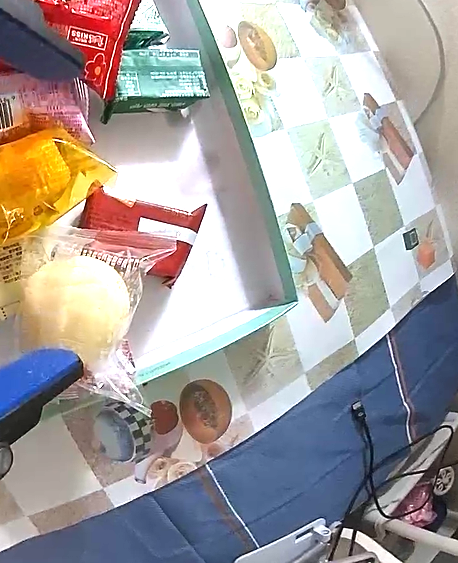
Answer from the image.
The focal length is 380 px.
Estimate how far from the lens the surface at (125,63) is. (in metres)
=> 0.202
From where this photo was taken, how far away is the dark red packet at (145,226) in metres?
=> 0.212
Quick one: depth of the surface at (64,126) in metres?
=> 0.186
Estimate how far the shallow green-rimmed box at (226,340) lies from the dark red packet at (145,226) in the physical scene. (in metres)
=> 0.088
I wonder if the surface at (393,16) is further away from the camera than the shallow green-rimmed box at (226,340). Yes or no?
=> Yes
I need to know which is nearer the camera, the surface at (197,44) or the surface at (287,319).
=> surface at (197,44)
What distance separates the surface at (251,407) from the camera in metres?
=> 0.285
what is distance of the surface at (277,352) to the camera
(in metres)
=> 0.296
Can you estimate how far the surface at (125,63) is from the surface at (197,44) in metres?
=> 0.072
